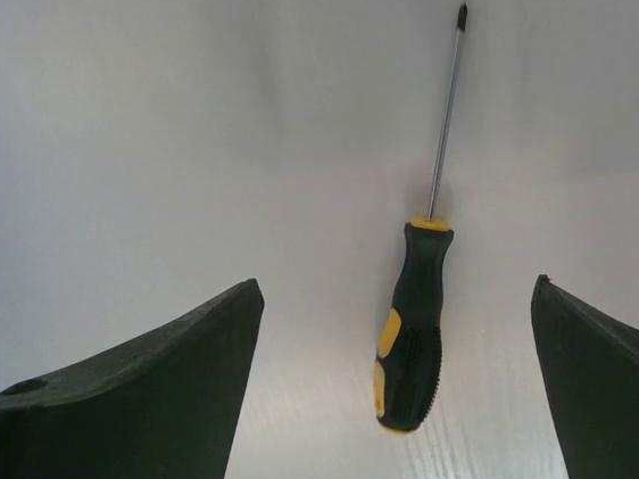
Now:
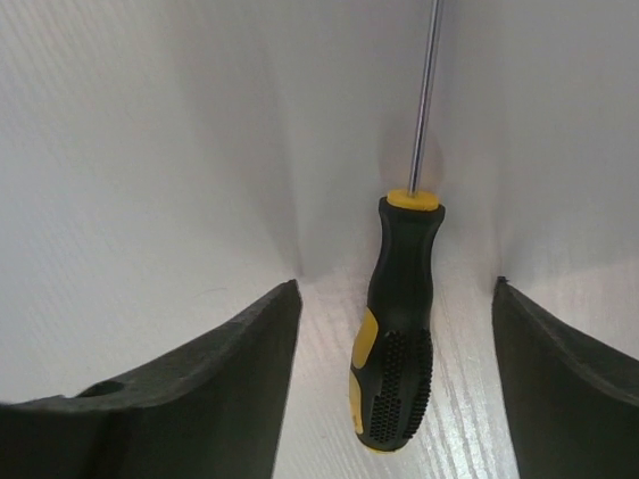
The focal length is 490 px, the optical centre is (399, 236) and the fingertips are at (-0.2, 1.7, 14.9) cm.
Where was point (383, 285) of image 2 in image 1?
[406, 289]
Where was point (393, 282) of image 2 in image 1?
[414, 287]
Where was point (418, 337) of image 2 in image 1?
[432, 332]
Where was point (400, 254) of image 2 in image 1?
[420, 264]
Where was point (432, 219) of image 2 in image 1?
[444, 238]
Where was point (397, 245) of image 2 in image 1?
[417, 257]
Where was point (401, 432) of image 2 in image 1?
[416, 413]
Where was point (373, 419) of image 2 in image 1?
[394, 401]
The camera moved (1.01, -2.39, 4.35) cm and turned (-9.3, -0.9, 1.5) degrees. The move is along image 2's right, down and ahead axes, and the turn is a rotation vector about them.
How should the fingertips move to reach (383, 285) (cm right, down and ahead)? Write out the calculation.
Match in image 1: (406, 289)
Lens distortion: small
With the camera's turn undone = (406, 289) rotated by (9.3, 0.9, -1.5) degrees = (414, 209)
Parallax in y = 209 - 285 = -76 px
Pixels from centre = 209 - 236 = -27 px
Depth = (focal length * move down - pixels from centre * move ahead) / parallax = (490 * (-2.39) - (-27) * 4.35) / (-76) = (-1171.1 - (-117.45)) / (-76) = -1053.65 / (-76) = 13.9 cm
Right of the camera = (x - centre x) * depth / focal length = (383 - 399) * 13.9 / 490 = -0.5 cm
Down from the camera = (y - centre y) * depth / focal length = (285 - 236) * 13.9 / 490 = 1.4 cm
From the fingertips = (right, down, depth) - fingertips = (-0.5, 1.4, 13.9) - (-0.2, 1.7, 14.9) = (-0.3, -0.3, -1.0) cm
If I closed now, would that point be between the fingertips? maybe
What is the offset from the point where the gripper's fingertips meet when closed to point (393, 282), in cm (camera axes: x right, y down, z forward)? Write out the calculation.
Match in image 1: (414, 287)
Lens distortion: small
With the camera's turn undone = (414, 287) rotated by (9.3, 0.9, -1.5) degrees = (422, 207)
Parallax in y = 207 - 282 = -75 px
Pixels from centre = 207 - 236 = -29 px
Depth = (focal length * move down - pixels from centre * move ahead) / parallax = (490 * (-2.39) - (-29) * 4.35) / (-75) = (-1171.1 - (-126.15)) / (-75) = -1044.95 / (-75) = 13.9 cm
Right of the camera = (x - centre x) * depth / focal length = (393 - 399) * 13.9 / 490 = -0.2 cm
Down from the camera = (y - centre y) * depth / focal length = (282 - 236) * 13.9 / 490 = 1.3 cm
From the fingertips = (right, down, depth) - fingertips = (-0.2, 1.3, 13.9) - (-0.2, 1.7, 14.9) = (0.0, -0.4, -1.0) cm
If I closed now, would that point be between the fingertips? maybe
